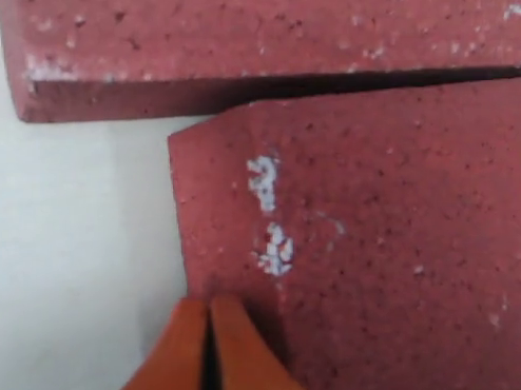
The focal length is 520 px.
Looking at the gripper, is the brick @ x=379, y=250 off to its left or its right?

right

